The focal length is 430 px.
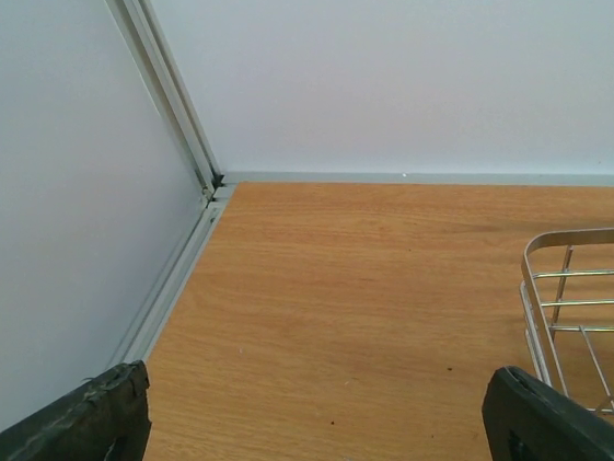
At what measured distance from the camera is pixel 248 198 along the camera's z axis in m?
0.532

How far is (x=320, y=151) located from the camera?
1.758 ft

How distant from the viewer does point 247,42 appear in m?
0.451

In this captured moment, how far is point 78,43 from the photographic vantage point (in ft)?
1.268

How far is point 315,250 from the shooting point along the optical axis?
45.2cm

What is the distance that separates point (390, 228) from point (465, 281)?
10.0cm

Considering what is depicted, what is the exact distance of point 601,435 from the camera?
61 mm

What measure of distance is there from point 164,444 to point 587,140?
0.495 meters

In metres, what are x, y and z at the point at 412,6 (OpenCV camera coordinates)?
(0.095, -0.203, 0.387)

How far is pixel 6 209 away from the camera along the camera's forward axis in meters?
0.328

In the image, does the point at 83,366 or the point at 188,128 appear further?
the point at 188,128

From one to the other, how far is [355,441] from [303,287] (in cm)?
15.2

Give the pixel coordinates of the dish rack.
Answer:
[602,237]

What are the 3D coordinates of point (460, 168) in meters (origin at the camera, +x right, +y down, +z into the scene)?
(0.181, -0.074, 0.504)

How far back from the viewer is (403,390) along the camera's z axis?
32.9 cm

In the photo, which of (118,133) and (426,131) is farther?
(426,131)

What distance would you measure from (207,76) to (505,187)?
356mm
